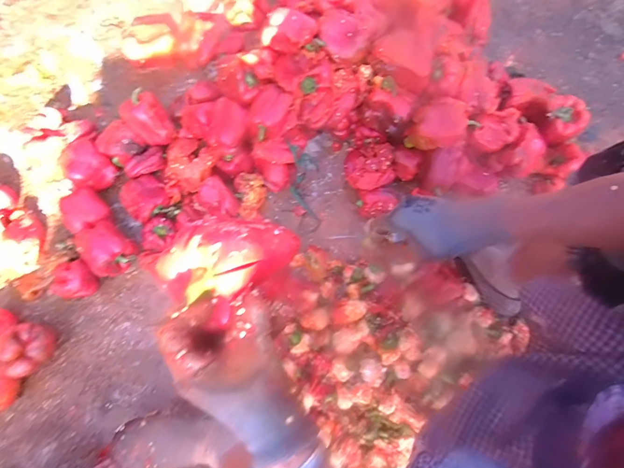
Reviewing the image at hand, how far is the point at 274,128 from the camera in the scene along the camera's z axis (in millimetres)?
721

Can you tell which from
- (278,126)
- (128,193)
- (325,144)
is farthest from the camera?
(325,144)

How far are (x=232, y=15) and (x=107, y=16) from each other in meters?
0.360

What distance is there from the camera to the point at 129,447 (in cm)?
56.7

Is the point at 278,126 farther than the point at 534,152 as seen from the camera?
No

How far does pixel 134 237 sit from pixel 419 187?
64.7 centimetres

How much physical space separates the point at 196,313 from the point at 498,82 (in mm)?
846

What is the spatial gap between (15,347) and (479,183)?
980mm

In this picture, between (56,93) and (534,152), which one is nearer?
(534,152)

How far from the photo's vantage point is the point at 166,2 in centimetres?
99.7

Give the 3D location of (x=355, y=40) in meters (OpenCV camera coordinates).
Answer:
(0.087, -0.383, 0.728)

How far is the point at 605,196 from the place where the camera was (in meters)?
0.324

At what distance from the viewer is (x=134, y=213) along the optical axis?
0.802 meters

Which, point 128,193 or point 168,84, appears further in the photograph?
point 168,84

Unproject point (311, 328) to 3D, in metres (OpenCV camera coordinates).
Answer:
(0.000, 0.190, 0.739)

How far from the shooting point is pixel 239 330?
0.268 meters

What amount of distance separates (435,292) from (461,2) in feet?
2.052

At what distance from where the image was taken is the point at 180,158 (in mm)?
805

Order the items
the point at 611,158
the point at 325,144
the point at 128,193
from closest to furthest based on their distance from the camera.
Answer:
the point at 611,158, the point at 128,193, the point at 325,144

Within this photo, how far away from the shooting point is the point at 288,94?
0.732m

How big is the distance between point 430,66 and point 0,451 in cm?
113.3

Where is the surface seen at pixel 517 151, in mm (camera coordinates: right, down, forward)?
(425, -171, 760)

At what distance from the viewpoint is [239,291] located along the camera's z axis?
0.957 feet
